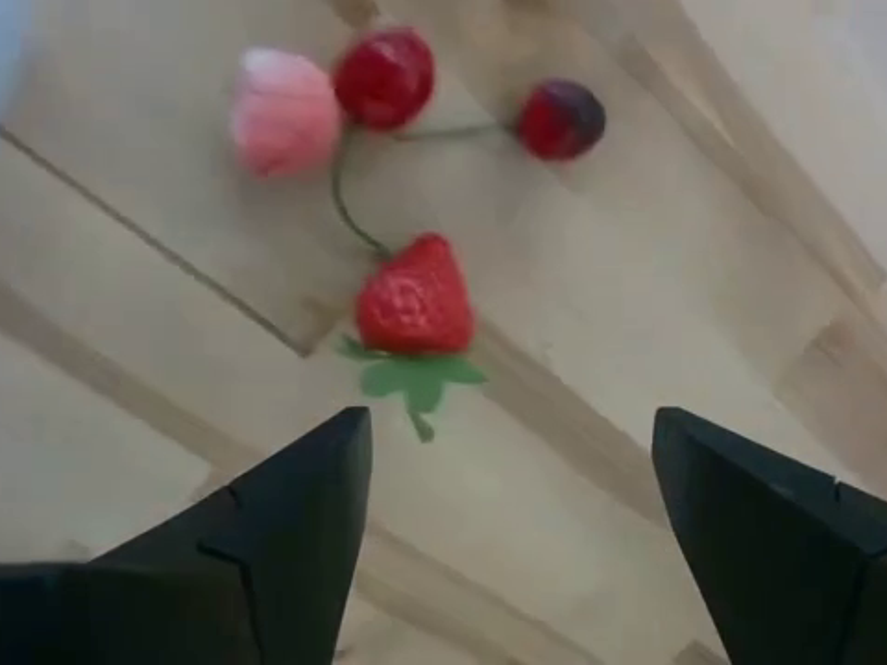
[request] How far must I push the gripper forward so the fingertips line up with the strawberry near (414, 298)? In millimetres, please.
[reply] 54 mm ahead.
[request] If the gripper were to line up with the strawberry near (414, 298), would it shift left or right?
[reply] I'm going with left.
